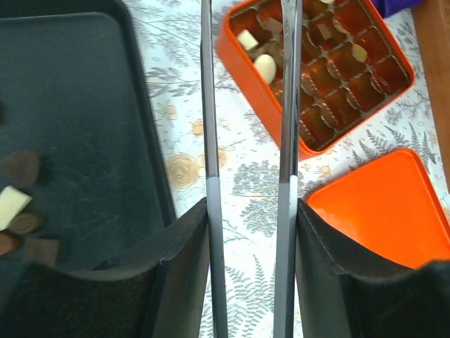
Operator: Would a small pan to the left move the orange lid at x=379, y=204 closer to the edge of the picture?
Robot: Yes.
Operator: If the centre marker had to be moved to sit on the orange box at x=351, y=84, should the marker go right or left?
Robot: Right.
